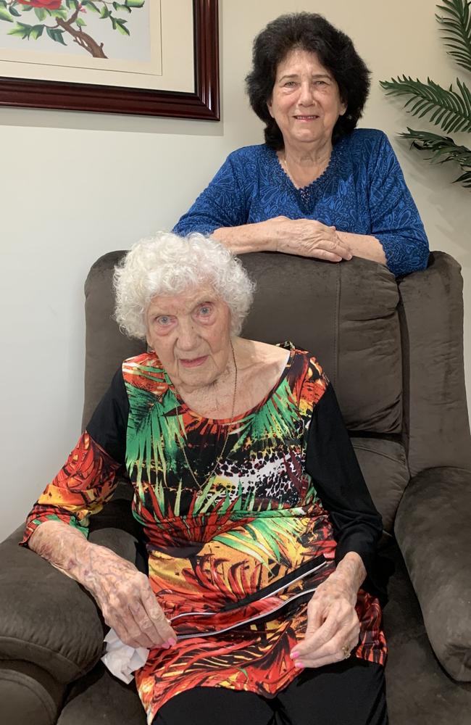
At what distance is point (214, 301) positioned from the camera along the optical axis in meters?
1.35

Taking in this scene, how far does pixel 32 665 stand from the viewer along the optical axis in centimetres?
115

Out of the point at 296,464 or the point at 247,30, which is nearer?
the point at 296,464

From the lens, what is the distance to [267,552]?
4.43ft

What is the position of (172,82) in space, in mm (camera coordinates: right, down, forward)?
(-183, -807, 1921)

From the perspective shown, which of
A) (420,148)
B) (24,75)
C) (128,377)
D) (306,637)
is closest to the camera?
(306,637)

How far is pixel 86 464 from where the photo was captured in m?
1.42

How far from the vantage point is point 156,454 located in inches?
54.9

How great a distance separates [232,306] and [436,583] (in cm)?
68

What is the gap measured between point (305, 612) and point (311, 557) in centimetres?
11

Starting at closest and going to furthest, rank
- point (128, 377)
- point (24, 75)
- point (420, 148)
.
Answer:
point (128, 377) → point (24, 75) → point (420, 148)

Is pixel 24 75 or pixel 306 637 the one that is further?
pixel 24 75

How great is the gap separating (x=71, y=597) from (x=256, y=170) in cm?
123

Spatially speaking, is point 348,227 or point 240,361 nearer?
point 240,361

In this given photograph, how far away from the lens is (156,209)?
202 centimetres

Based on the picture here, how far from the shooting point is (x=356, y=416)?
168 centimetres

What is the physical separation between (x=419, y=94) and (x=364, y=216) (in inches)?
22.8

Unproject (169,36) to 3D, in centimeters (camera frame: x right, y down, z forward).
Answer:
(-19, -93, 190)

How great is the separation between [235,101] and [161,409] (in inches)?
42.9

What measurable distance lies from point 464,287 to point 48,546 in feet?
5.69

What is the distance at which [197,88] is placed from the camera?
1949 mm

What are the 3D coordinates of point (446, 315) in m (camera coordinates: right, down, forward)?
(0.53, -0.12, 1.69)

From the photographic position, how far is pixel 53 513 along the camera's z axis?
4.59 ft
